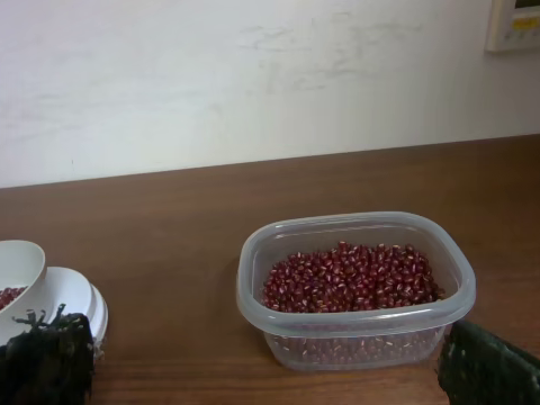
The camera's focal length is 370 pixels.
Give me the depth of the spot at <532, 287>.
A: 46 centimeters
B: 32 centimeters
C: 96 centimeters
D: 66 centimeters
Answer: B
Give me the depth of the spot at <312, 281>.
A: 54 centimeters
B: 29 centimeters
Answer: B
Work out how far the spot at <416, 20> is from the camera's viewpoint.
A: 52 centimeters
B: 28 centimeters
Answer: A
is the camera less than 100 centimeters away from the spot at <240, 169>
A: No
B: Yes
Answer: B
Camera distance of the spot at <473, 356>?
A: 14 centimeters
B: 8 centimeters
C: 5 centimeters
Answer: B
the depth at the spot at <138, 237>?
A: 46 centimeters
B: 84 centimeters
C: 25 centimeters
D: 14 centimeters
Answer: A
